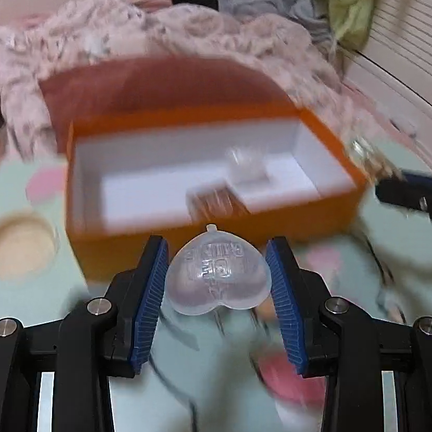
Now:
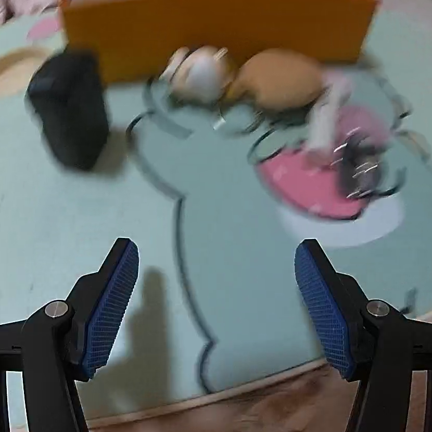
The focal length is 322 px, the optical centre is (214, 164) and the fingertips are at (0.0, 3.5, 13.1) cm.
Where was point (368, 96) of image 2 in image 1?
[354, 273]
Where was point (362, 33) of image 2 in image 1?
[350, 211]
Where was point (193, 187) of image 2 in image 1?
[204, 394]
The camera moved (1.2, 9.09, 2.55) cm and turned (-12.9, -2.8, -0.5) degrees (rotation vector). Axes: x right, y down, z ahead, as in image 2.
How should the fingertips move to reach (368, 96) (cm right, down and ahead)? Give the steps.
Match in image 1: (354, 273)
Lens distortion: too large to triangulate
Estimated depth ≈ 22.9 cm
Right of the camera ≈ 12.2 cm
Down from the camera ≈ -5.4 cm
From the fingertips = (right, down, depth) − fingertips = (12.2, -5.4, 22.9) − (0.0, 3.5, 13.1) = (12.2, -8.9, 9.8) cm
Between the fingers? no
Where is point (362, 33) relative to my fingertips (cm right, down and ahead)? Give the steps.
Match in image 1: (350, 211)
Lens distortion: too large to triangulate
Estimated depth ≈ 23.1 cm
Right of the camera ≈ 12.3 cm
Down from the camera ≈ -10.9 cm
From the fingertips = (right, down, depth) − fingertips = (12.3, -10.9, 23.1) − (0.0, 3.5, 13.1) = (12.3, -14.4, 10.0) cm
Between the fingers? no
